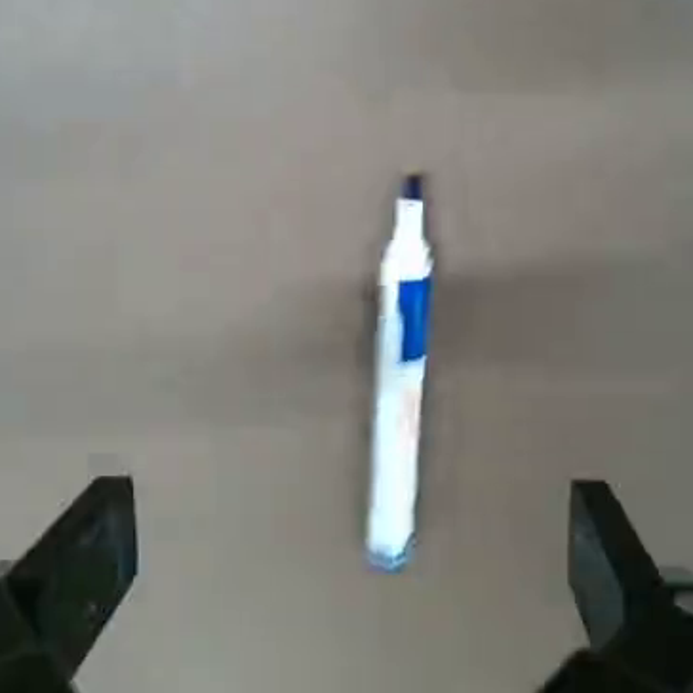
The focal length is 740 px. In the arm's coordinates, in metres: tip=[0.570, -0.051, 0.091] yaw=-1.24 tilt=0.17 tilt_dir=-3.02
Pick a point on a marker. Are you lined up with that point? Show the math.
Marker: pixel (398, 374)
Spot straight below the gripper: (383, 332)
Gap right in the image: about 0.006 m
Gap up in the image: about -0.015 m
Image right, in the arm's axes = (cos(yaw), sin(yaw)) = (cos(-1.24), sin(-1.24)) = (0.325, -0.946)
Image up, in the arm's axes = (-sin(yaw), cos(yaw)) = (0.946, 0.325)
Move = gap right * image right + gap up * image up = 0.006 * (0.325, -0.946) + (-0.015) * (0.946, 0.325) = (-0.012, -0.011) m
Goal = tip + move = (0.570, -0.051) + (-0.012, -0.011) = (0.558, -0.062) m
Distance to move = sqrt((-0.012)^2 + (-0.011)^2) = 0.016 m
Lined up (within 0.02 m)? 0.016 < 0.02, so yes
